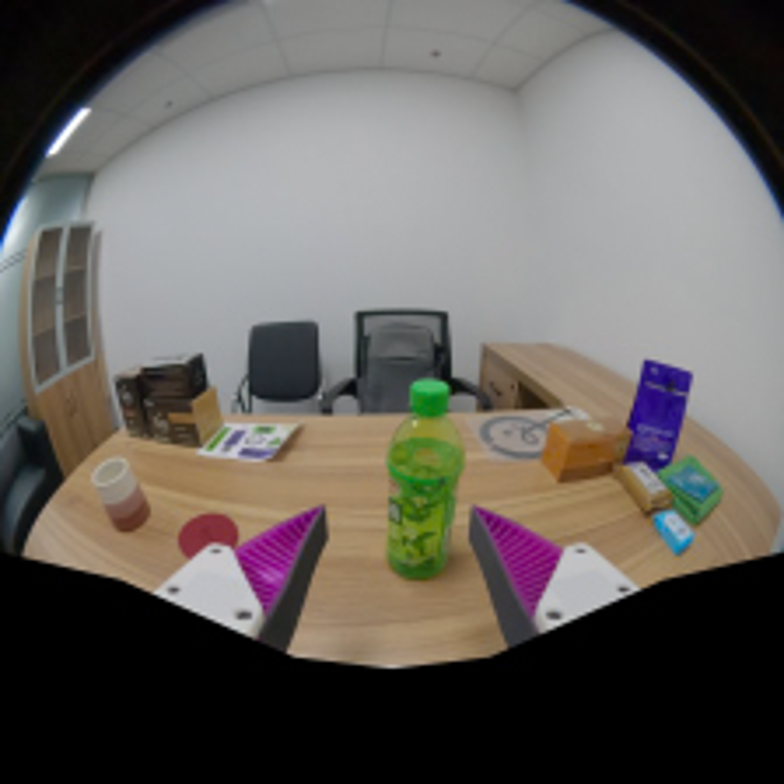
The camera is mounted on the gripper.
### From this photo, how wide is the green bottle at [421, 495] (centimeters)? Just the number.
5

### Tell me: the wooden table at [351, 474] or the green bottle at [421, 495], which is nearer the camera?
green bottle

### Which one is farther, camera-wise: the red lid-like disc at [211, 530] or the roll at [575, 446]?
roll

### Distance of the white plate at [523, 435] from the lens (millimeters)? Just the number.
541

